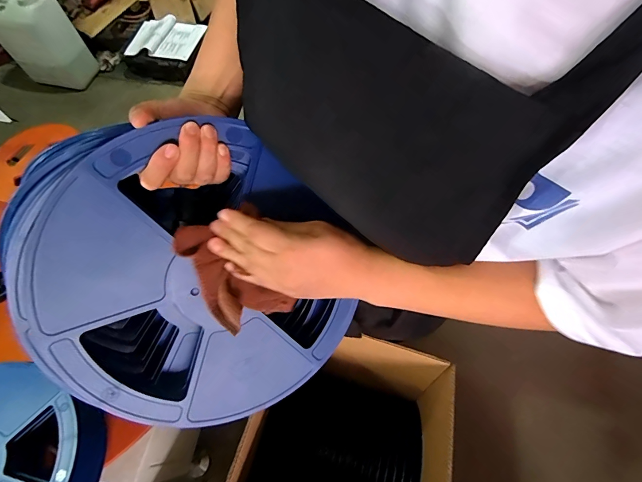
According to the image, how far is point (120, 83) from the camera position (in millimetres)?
1747

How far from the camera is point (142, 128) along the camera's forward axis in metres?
0.312

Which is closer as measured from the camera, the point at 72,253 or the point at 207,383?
the point at 72,253

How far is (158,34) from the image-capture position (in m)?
1.673

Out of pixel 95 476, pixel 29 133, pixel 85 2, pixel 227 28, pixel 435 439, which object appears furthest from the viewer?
pixel 85 2

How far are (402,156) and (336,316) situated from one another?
250 millimetres

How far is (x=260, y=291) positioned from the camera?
36.8 cm

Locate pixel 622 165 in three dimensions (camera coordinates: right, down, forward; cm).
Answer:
(14.8, -3.7, 17.4)

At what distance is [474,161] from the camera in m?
0.207

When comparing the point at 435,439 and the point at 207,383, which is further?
the point at 435,439

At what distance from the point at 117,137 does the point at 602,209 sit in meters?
0.358

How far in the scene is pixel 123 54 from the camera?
1650 mm

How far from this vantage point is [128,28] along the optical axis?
1.792 meters

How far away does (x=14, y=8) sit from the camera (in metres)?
1.398

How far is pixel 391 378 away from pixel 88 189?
771 millimetres

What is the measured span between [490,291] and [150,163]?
0.322 meters

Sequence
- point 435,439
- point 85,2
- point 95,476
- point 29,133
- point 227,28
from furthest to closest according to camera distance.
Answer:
point 85,2
point 29,133
point 435,439
point 95,476
point 227,28

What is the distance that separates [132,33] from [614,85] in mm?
2241

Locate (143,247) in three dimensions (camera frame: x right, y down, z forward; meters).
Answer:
(-0.169, 0.006, 0.336)

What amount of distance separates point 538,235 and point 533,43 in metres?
0.117

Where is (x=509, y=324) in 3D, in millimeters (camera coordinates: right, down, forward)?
(169, 74, 320)

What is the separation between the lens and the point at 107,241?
1.053 feet
